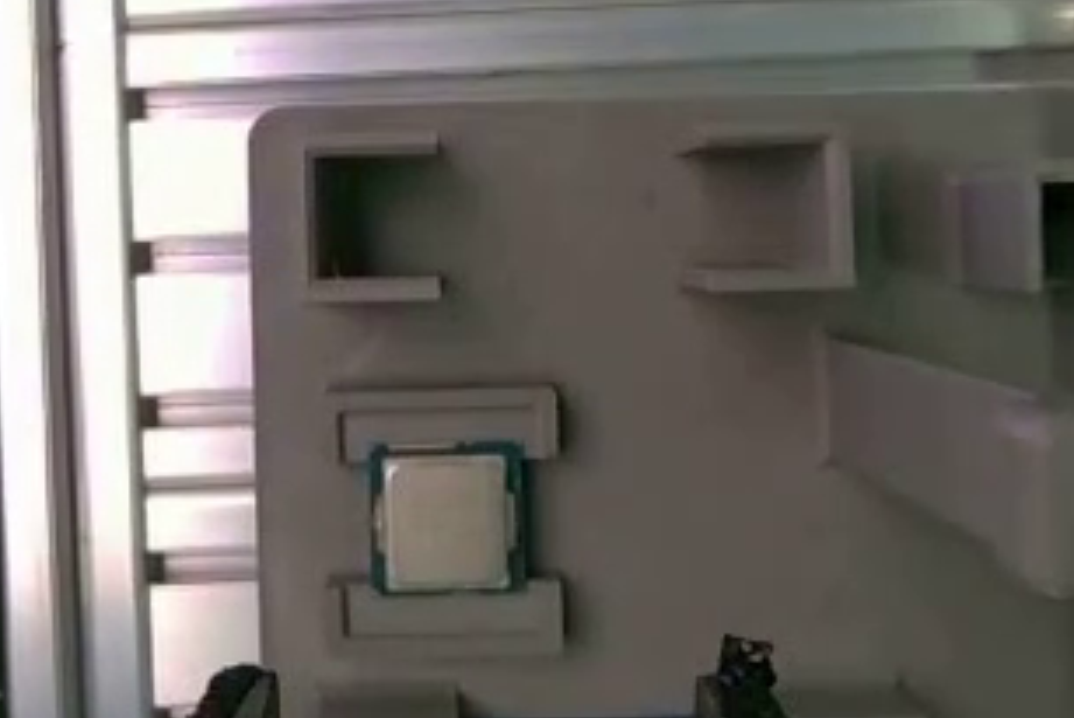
The span of the small square silver-topped cpu at pixel 446,506 from edge to edge is 4 cm.
